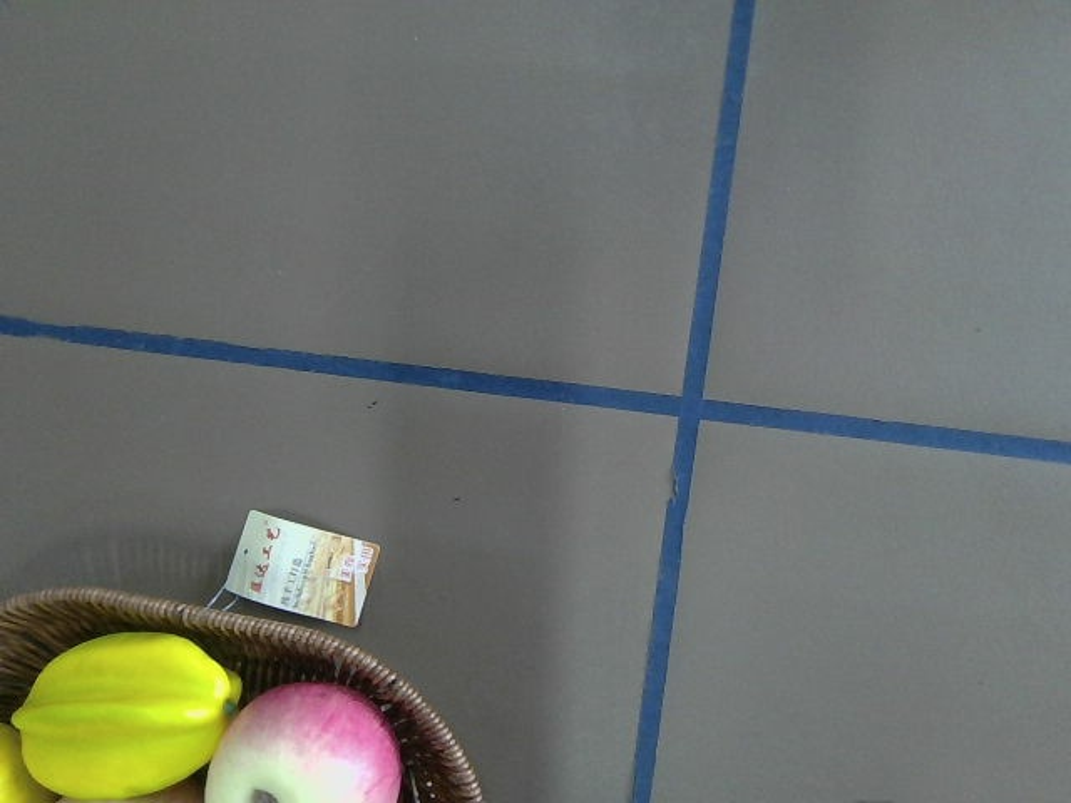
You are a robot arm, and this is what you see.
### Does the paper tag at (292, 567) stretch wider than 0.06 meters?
no

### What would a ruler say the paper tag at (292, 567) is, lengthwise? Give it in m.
0.070 meters

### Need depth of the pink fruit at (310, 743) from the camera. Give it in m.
0.321 meters

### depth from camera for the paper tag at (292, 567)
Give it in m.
0.387 meters

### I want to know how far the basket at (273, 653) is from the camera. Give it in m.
0.371 meters

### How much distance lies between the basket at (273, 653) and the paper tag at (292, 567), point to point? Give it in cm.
4.1 centimeters

